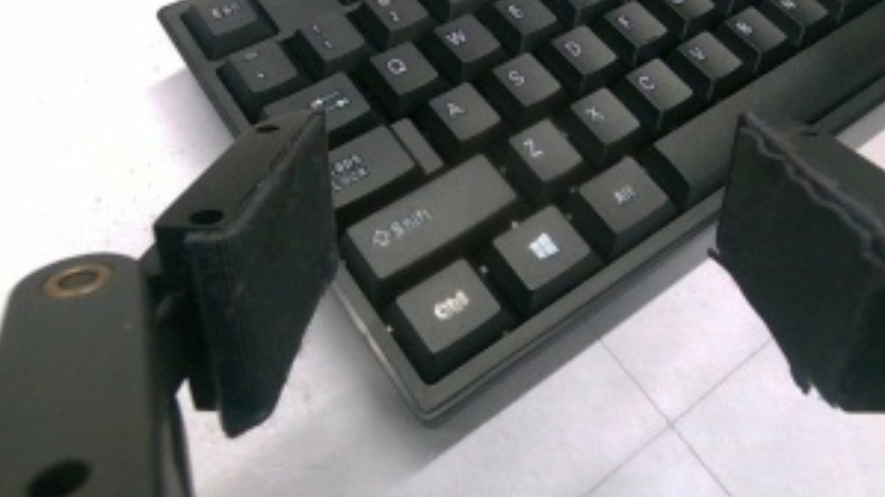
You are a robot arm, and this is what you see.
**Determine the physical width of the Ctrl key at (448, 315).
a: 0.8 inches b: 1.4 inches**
a

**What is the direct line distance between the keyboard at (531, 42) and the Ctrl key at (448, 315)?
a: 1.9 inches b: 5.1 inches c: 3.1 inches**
c

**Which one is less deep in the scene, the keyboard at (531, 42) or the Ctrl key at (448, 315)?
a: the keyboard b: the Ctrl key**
b

